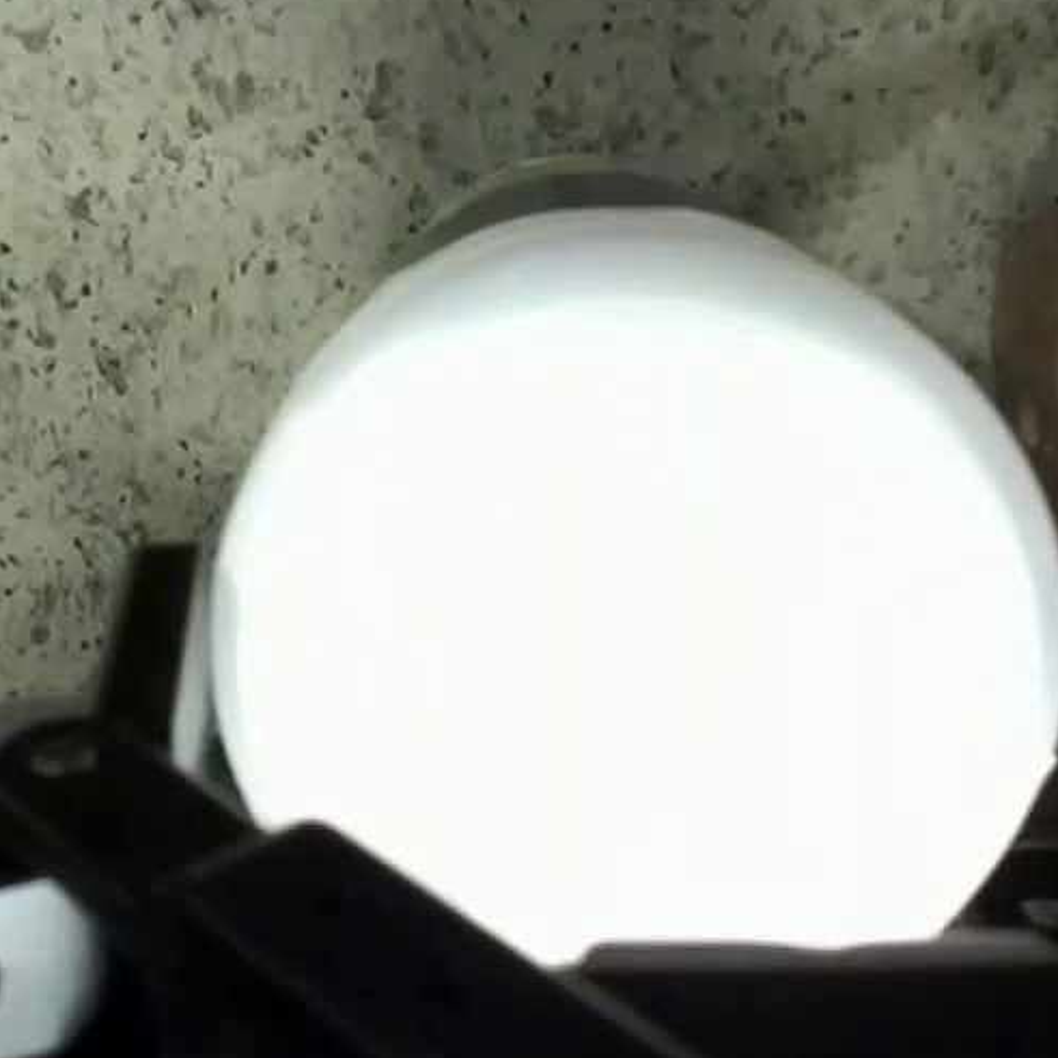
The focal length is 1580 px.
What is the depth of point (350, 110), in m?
0.353
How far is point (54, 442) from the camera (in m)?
0.377
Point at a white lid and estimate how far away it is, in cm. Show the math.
Location: (643, 593)
Endpoints: (280, 413), (1038, 786)
Apparent size = √((1038 − 280)² + (786 − 413)²) = 845 px
True size ≈ 8.3 cm
Depth = focal length × true size ÷ apparent size = 1580 × 8.3 ÷ 845 = 15.5 cm
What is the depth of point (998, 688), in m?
0.154
